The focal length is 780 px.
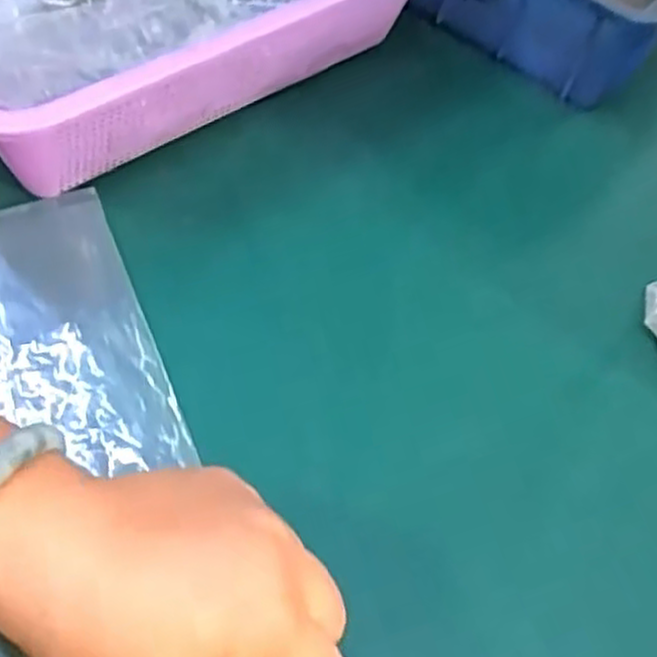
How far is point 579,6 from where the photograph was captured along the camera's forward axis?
0.421 metres

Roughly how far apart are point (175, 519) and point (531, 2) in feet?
1.193

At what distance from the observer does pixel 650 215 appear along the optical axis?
430 millimetres

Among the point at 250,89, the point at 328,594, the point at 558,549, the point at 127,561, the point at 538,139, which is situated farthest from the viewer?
the point at 538,139

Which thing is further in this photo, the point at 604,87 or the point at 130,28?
the point at 604,87

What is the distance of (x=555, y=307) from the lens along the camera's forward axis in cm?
38.6

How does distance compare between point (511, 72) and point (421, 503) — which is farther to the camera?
point (511, 72)

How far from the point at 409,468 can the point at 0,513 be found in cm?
17.3

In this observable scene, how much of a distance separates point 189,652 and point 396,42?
385mm

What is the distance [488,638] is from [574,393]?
0.116m

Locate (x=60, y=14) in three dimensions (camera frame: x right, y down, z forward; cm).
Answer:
(-14.7, -17.3, 40.3)

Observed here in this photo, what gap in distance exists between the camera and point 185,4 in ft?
1.306

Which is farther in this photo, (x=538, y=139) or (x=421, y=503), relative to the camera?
(x=538, y=139)

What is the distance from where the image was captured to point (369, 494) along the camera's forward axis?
1.067 ft

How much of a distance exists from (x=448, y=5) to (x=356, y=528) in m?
0.334

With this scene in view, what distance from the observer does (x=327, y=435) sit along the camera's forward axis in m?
0.337

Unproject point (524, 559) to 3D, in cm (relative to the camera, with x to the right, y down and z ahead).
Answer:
(7.5, 8.9, 31.9)

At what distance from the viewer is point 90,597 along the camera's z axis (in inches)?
8.40

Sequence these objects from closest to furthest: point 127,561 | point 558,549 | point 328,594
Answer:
point 127,561 < point 328,594 < point 558,549

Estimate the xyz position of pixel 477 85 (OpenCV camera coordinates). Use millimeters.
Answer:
(91, -150, 476)

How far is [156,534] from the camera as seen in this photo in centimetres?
22.8

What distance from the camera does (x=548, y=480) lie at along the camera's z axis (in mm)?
339

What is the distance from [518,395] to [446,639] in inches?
4.35
